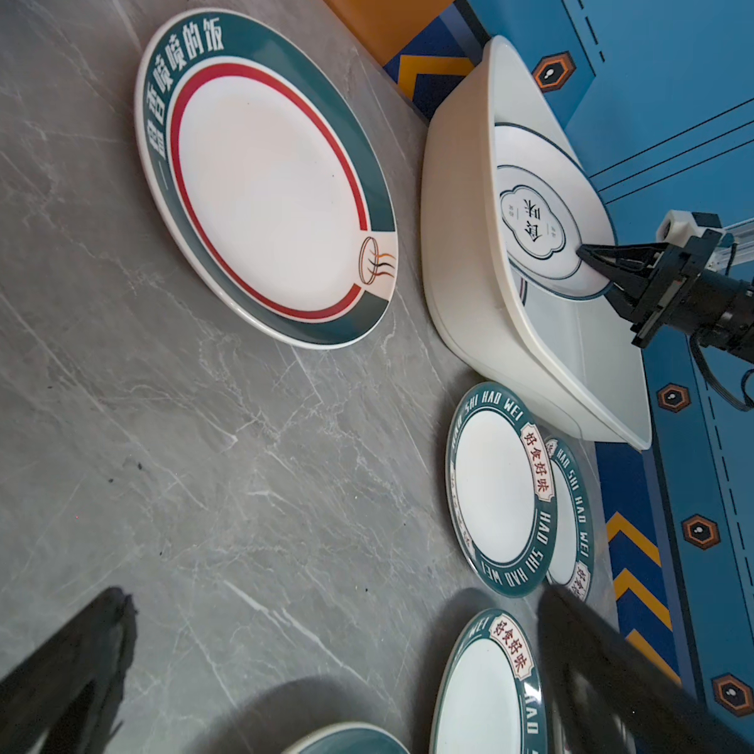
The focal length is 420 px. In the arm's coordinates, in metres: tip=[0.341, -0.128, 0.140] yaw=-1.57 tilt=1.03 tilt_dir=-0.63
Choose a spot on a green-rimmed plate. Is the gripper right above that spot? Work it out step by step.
Green-rimmed plate: at (265, 176)
Where the gripper would land: (121, 564)
Gap right in the image: about 0.060 m
Gap up in the image: about 0.220 m
Image right, in the arm's axes = (cos(yaw), sin(yaw)) = (cos(-1.57), sin(-1.57)) = (0.001, -1.000)
Image up, in the arm's axes = (-sin(yaw), cos(yaw)) = (1.000, 0.001)
Move = gap right * image right + gap up * image up = 0.060 * (0.001, -1.000) + 0.220 * (1.000, 0.001) = (0.220, -0.060) m
Target = tip + move = (0.341, -0.128) + (0.220, -0.060) = (0.561, -0.188) m
Distance to move = sqrt(0.220^2 + (-0.060)^2) = 0.228 m
Lined up (within 0.02 m)? 0.228 >= 0.02, so no
